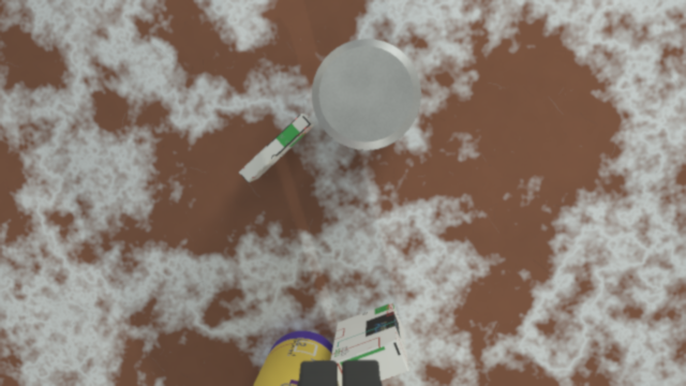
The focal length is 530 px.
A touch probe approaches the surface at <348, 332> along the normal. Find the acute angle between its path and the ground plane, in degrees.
0°
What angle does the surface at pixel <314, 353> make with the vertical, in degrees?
0°
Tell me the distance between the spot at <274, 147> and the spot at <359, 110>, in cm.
12 centimeters
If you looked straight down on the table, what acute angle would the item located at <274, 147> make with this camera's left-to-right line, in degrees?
43°
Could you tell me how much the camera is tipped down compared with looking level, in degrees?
82°
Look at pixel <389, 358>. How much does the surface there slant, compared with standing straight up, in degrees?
90°
